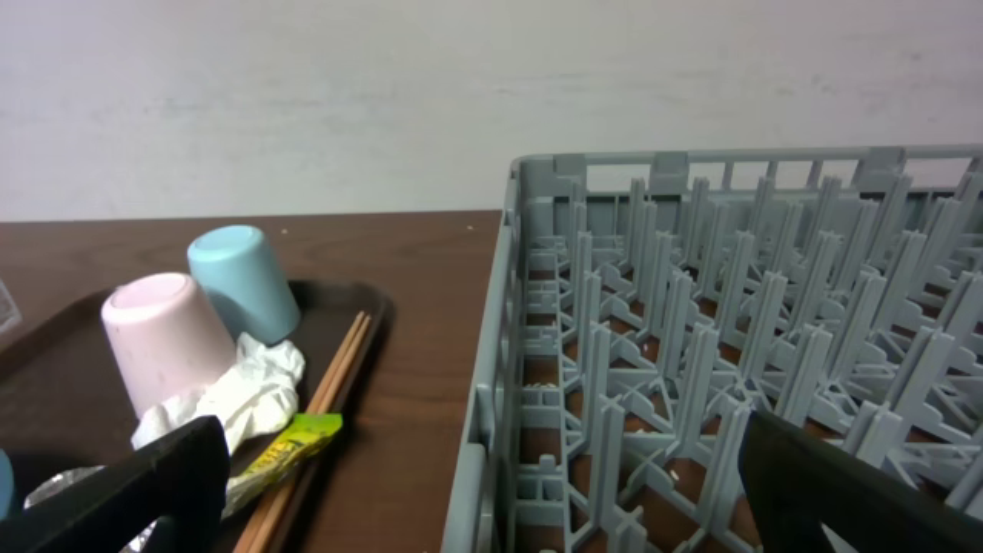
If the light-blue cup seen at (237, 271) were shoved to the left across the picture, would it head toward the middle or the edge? the edge
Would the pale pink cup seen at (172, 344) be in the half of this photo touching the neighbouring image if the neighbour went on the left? yes
